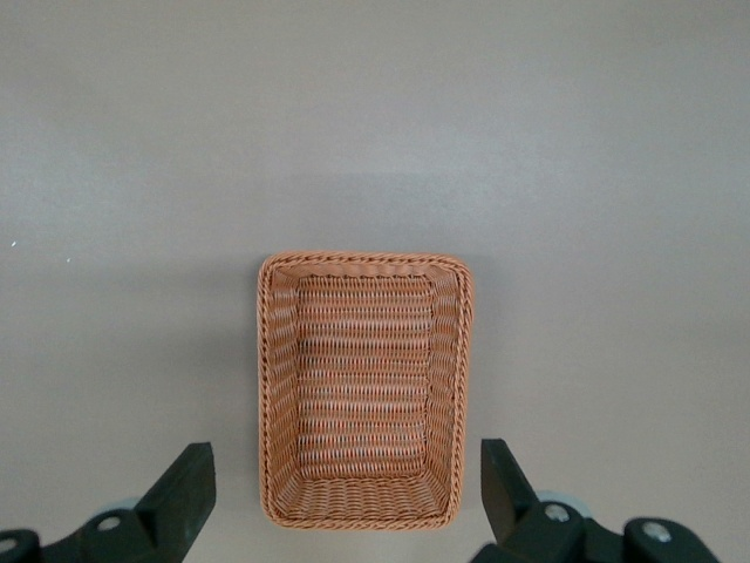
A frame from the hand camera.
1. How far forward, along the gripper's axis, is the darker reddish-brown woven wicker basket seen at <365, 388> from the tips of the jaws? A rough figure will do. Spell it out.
Four hundred ten millimetres
